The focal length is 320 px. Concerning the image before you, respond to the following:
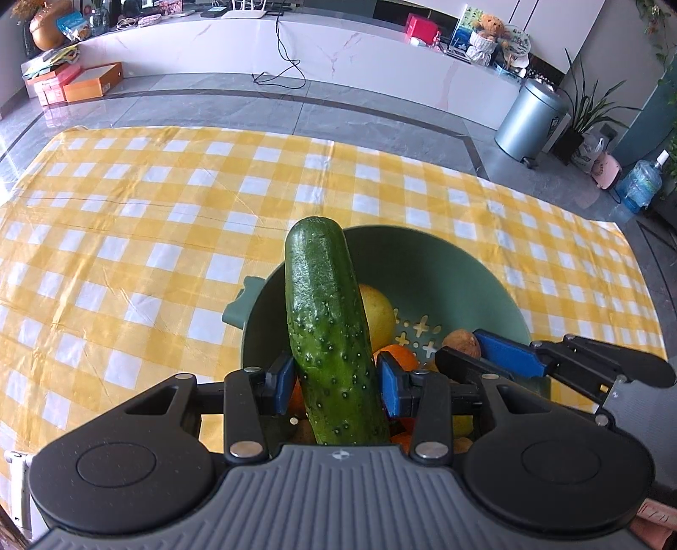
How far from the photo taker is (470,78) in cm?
120.1

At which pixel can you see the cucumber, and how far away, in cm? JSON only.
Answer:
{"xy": [334, 334], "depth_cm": 12.8}

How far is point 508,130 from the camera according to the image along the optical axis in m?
1.25

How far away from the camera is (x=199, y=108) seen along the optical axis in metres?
1.06

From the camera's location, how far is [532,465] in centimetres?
4.8

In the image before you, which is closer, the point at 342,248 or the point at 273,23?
the point at 342,248

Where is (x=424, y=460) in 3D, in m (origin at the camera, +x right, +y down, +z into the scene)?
(0.018, 0.037, 0.057)

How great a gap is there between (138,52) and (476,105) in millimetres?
1784

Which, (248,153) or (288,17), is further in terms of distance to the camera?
(288,17)

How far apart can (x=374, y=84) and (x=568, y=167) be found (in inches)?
50.67

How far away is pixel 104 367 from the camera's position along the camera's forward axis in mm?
200

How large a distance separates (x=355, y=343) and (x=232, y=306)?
0.08m

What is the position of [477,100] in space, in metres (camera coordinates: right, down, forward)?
(0.700, -0.925, 1.301)

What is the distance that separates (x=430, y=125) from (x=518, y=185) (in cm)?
47.9

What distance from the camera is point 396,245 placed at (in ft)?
0.76

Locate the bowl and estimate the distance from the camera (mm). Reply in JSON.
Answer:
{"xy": [478, 279], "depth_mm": 227}

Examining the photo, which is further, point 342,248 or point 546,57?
point 546,57

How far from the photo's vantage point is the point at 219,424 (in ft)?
0.66

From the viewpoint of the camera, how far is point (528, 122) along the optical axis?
1.13m
